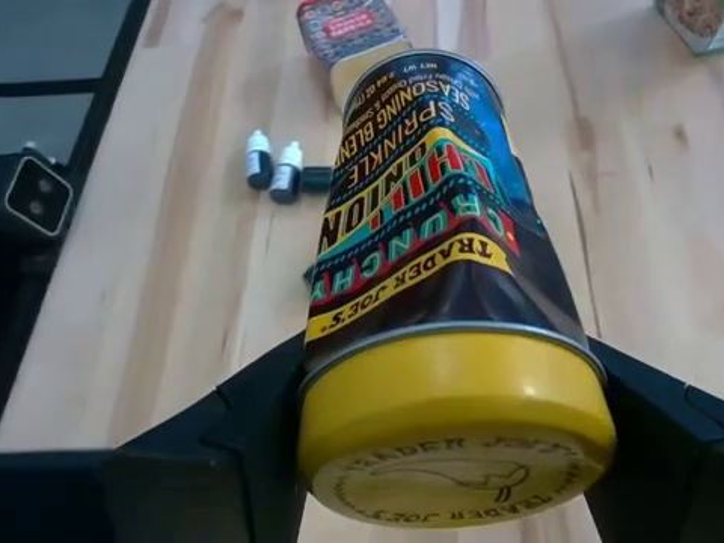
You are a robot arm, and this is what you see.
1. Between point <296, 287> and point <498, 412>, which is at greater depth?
Point <296, 287>.
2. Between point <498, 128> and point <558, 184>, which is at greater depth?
Point <558, 184>.
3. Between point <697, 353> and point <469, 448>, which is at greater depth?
Point <697, 353>.
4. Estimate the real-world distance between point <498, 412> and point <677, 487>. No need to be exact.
3cm.
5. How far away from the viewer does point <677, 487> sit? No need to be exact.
6cm.
